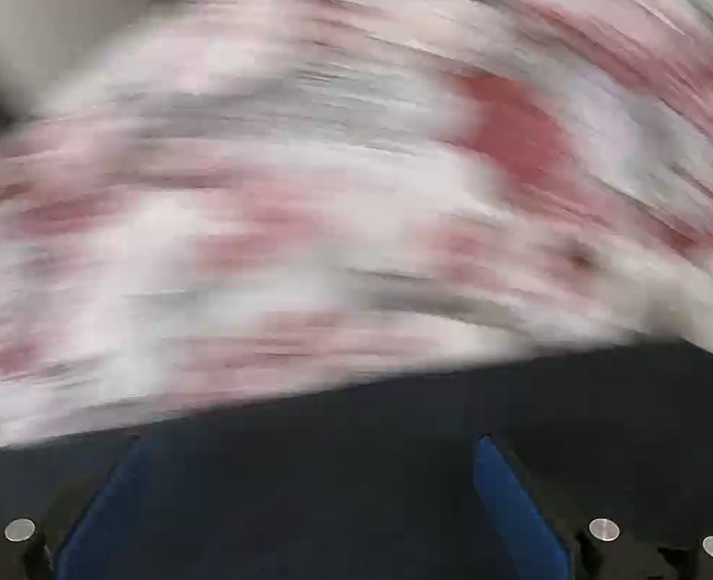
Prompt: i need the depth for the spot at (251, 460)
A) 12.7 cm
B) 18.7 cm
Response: A

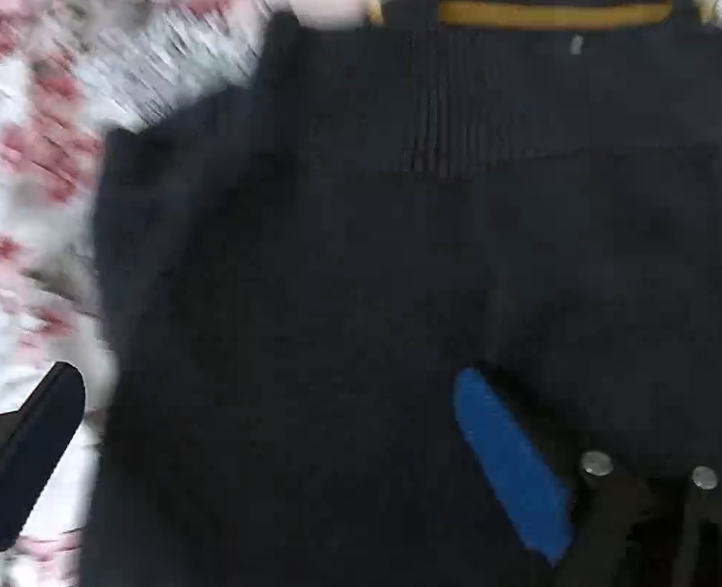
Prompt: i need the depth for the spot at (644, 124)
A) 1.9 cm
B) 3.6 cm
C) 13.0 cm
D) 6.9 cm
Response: C

